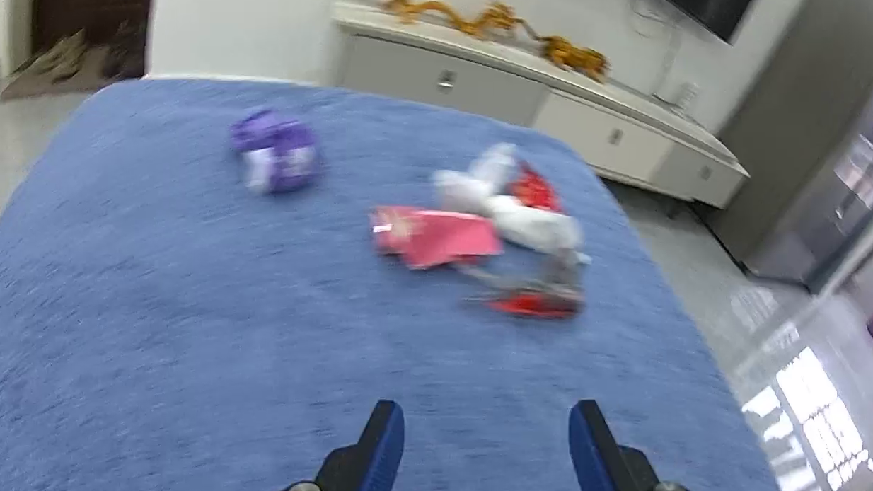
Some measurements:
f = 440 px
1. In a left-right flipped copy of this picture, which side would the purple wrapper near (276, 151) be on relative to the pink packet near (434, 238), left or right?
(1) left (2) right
(2)
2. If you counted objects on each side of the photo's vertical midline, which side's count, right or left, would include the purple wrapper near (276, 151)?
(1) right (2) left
(2)
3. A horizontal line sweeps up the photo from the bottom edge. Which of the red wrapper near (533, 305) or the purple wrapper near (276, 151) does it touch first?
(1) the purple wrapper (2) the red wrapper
(2)
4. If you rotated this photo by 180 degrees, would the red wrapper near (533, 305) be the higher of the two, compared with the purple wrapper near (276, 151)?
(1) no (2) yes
(2)
